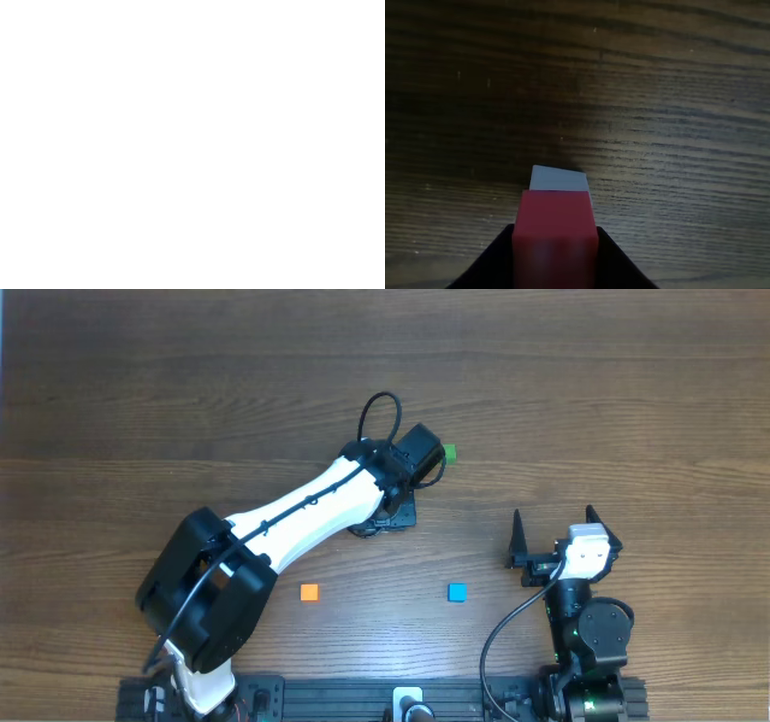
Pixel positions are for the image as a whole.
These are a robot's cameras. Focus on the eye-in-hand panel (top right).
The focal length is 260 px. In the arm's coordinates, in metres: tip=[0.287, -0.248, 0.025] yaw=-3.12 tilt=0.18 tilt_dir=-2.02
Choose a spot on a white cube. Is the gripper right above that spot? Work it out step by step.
White cube: at (558, 181)
Where the gripper would land: (551, 241)
Error right in the picture: about 0.003 m
Error up in the picture: about 0.011 m
Picture right, in the arm's axes = (cos(yaw), sin(yaw)) = (cos(-3.12), sin(-3.12)) = (-1.000, -0.022)
Picture up, in the arm's axes = (-sin(yaw), cos(yaw)) = (0.022, -1.000)
Move = error right * picture right + error up * picture up = 0.003 * (-1.000, -0.022) + 0.011 * (0.022, -1.000) = (-0.003, -0.011) m
New position = tip + move = (0.287, -0.248) + (-0.003, -0.011) = (0.284, -0.259) m
Distance to move = sqrt((-0.003)^2 + (-0.011)^2) = 0.011 m
Lined up (within 0.02 m)? 0.011 < 0.02, so yes
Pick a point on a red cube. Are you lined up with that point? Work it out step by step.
Red cube: at (555, 223)
Where the gripper would land: (551, 241)
Error right in the picture: about 0.001 m
Error up in the picture: about 0.015 m
Picture right, in the arm's axes = (cos(yaw), sin(yaw)) = (cos(-3.12), sin(-3.12)) = (-1.000, -0.022)
Picture up, in the arm's axes = (-sin(yaw), cos(yaw)) = (0.022, -1.000)
Move = error right * picture right + error up * picture up = 0.001 * (-1.000, -0.022) + 0.015 * (0.022, -1.000) = (-0.001, -0.015) m
New position = tip + move = (0.287, -0.248) + (-0.001, -0.015) = (0.286, -0.263) m
Distance to move = sqrt((-0.001)^2 + (-0.015)^2) = 0.015 m
Lined up (within 0.02 m)? 0.015 < 0.02, so yes
